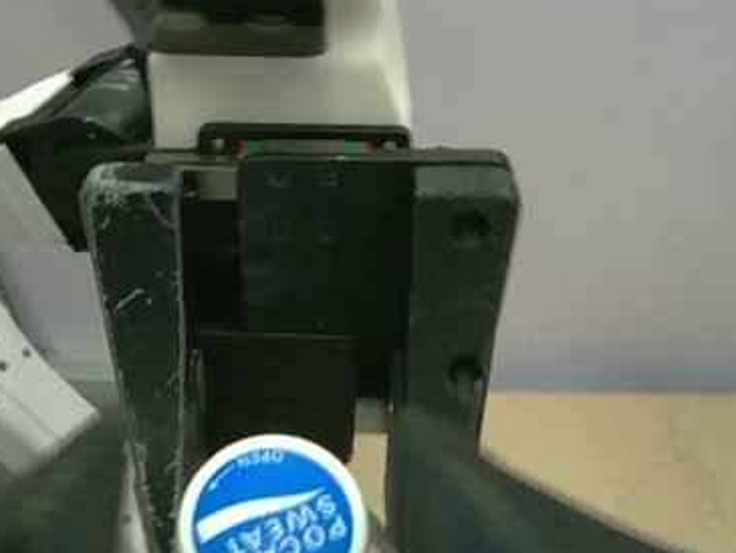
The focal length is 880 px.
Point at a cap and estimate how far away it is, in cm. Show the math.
Location: (273, 525)
Opposite edges: (178, 548), (365, 548)
Size in pixels = 365 - 178 = 187 px
Physical size ≈ 2.9 cm
Depth = focal length × physical size / size in pixels = 880 × 2.9 / 187 = 13.6 cm
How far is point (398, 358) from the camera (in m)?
0.21
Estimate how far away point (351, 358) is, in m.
0.23
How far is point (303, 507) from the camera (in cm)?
13.7
